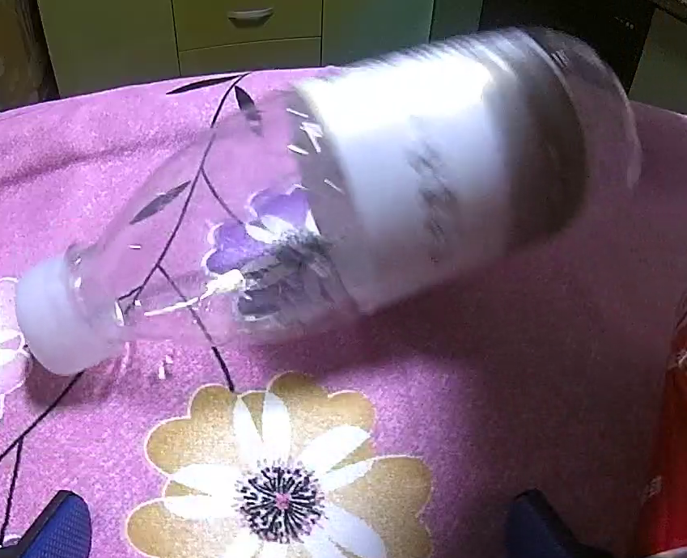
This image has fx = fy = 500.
depth at pixel [517, 464]: 4.8 inches
depth at pixel [302, 73]: 8.8 inches
depth at pixel [539, 53]: 4.0 inches
